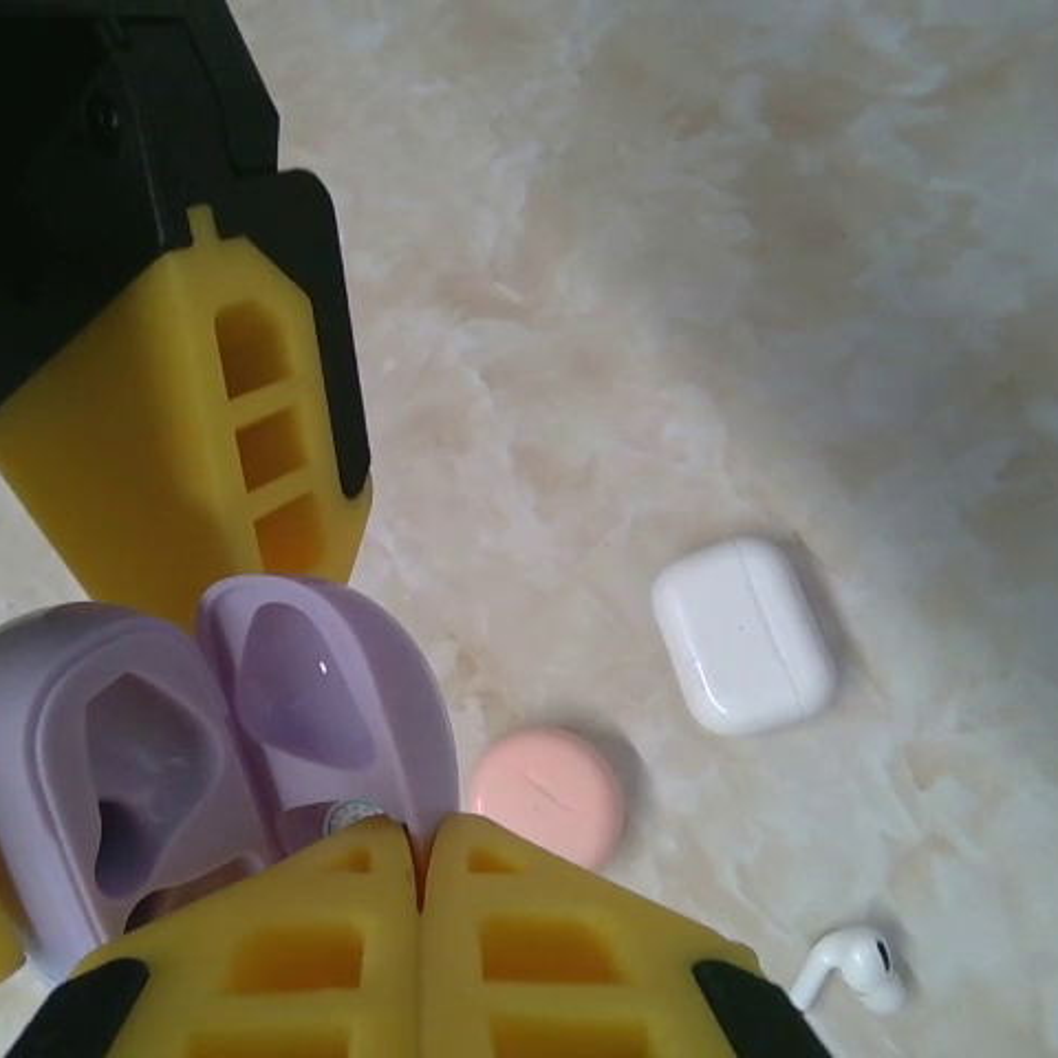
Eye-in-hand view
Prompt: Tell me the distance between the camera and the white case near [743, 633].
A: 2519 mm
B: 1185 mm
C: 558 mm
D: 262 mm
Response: D

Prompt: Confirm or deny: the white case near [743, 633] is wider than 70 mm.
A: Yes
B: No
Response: B

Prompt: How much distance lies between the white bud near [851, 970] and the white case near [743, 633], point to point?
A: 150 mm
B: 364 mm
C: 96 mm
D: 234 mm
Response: C

